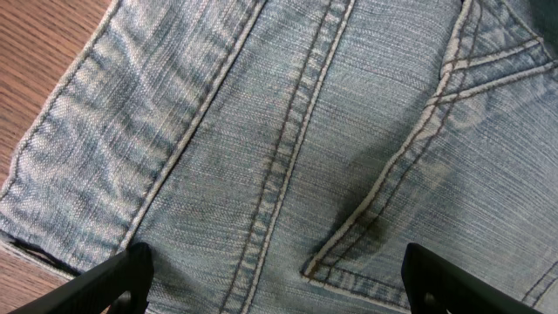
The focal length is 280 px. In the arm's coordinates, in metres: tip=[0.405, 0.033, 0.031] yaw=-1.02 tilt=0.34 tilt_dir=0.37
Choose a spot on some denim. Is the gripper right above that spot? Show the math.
Denim: pixel (275, 136)
Going straight down, the gripper lands at: (272, 220)
Error right in the picture: about 0.002 m
Error up in the picture: about 0.039 m
Picture right, in the arm's axes = (cos(yaw), sin(yaw)) = (cos(-1.02), sin(-1.02)) = (0.523, -0.852)
Picture up, in the arm's axes = (-sin(yaw), cos(yaw)) = (0.852, 0.523)
Move = error right * picture right + error up * picture up = 0.002 * (0.523, -0.852) + 0.039 * (0.852, 0.523) = (0.034, 0.019) m
Goal = tip + move = (0.405, 0.033) + (0.034, 0.019) = (0.439, 0.052) m
Distance to move = sqrt(0.034^2 + 0.019^2) = 0.039 m
Lined up (within 0.02 m)? 0.039 >= 0.02, so no
